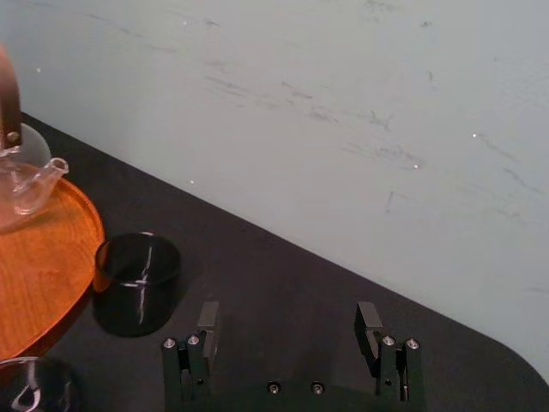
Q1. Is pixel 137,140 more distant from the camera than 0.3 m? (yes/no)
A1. Yes.

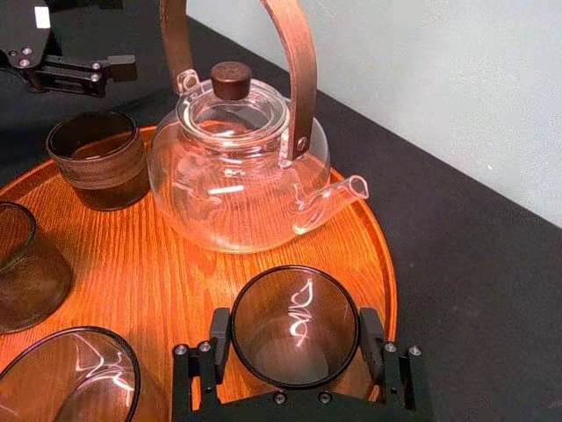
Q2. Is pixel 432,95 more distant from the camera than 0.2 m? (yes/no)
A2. Yes.

